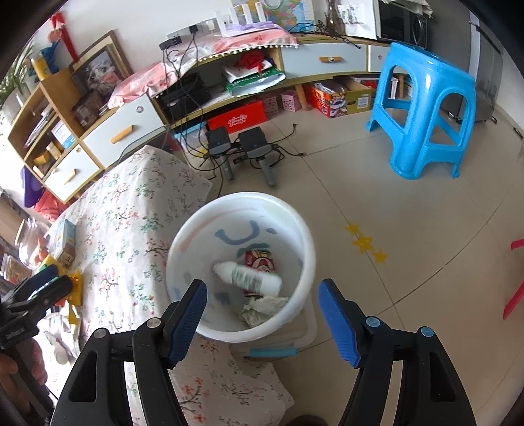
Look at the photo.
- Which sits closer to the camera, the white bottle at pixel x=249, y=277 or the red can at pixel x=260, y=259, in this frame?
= white bottle
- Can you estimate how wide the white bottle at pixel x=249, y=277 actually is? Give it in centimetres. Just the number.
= 3.6
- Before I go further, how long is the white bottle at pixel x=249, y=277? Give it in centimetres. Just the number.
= 11.5
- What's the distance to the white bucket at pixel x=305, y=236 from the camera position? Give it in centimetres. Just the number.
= 21.8
